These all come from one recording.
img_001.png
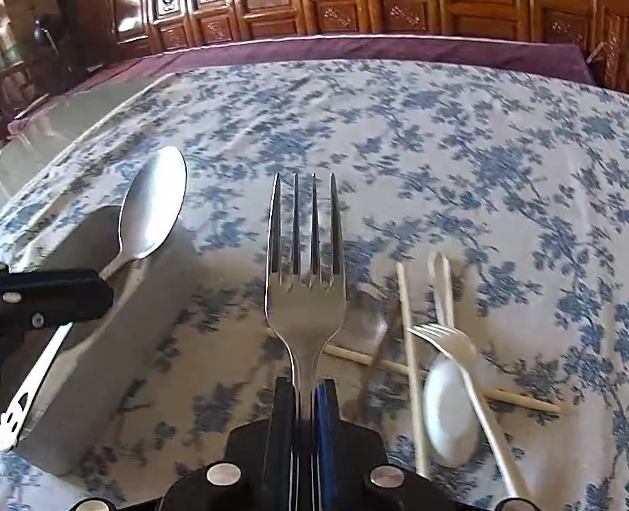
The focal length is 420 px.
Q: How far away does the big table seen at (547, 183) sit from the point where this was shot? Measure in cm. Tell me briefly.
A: Estimated at 35.3 cm.
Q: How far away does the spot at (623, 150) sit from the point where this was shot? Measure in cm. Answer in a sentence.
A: The depth is 37.9 cm.
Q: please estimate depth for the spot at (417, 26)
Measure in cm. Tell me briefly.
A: Estimated at 112.2 cm.
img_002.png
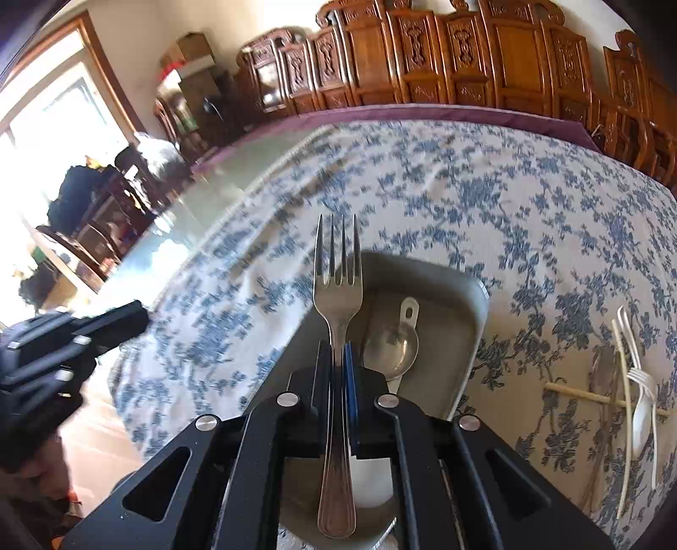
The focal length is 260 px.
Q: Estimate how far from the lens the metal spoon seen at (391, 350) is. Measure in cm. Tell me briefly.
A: Somewhere near 19.4 cm.
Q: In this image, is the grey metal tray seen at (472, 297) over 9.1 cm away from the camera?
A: yes
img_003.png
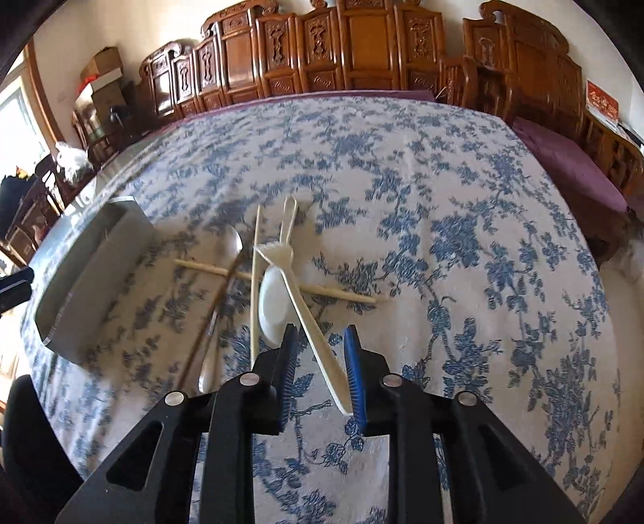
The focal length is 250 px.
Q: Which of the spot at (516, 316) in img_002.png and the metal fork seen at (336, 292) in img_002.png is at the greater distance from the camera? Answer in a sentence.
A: The spot at (516, 316) in img_002.png is further.
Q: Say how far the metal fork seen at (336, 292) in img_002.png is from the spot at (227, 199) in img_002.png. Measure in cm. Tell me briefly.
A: Somewhere around 48.0 cm.
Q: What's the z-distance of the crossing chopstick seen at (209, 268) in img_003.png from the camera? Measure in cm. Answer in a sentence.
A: It's roughly 20.8 cm from the lens.
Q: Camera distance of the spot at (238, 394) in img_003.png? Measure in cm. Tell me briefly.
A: 6.8 cm or so.
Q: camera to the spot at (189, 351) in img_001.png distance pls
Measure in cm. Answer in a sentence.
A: The spot at (189, 351) in img_001.png sits about 28.1 cm away.
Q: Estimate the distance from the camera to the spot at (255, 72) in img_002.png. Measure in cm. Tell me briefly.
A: 123.0 cm or so.
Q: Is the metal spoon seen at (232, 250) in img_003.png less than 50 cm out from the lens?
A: yes
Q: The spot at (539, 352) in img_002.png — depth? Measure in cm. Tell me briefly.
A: 16.5 cm from the camera.
